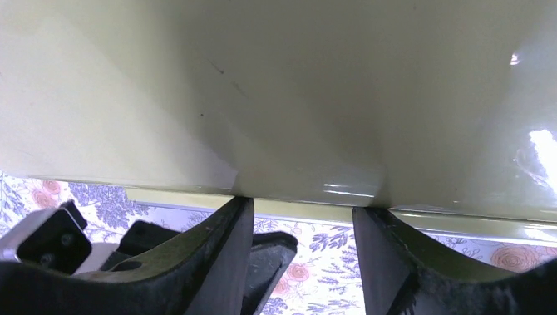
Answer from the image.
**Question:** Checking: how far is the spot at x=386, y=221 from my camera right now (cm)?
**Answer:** Roughly 10.4 cm

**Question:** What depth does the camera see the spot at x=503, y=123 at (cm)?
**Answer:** Roughly 8.1 cm

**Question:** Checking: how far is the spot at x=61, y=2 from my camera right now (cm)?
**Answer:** Roughly 9.2 cm

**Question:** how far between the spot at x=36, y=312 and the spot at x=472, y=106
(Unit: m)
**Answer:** Roughly 0.086 m

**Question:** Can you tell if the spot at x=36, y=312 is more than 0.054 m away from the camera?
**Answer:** Nope

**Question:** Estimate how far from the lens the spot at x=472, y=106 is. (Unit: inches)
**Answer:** Roughly 3.2 in

